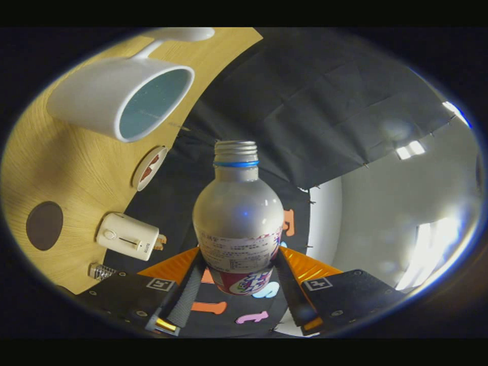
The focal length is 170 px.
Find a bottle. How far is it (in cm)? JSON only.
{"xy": [239, 207], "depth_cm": 9.4}
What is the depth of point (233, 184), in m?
0.100
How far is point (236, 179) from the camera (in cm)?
10.0
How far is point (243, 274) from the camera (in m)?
0.108
